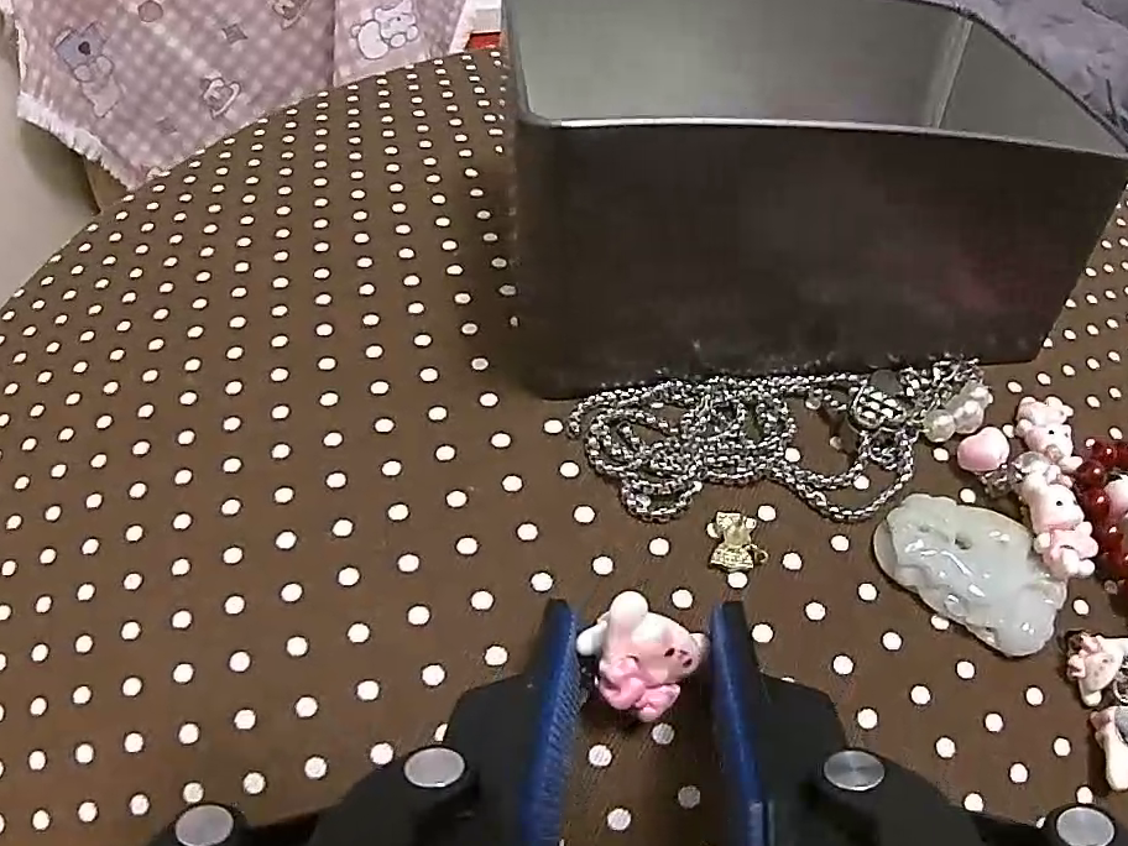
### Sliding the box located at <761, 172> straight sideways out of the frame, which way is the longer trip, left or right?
Left

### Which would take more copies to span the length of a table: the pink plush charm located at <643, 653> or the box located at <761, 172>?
The pink plush charm

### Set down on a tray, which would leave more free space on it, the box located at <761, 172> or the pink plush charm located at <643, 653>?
The pink plush charm

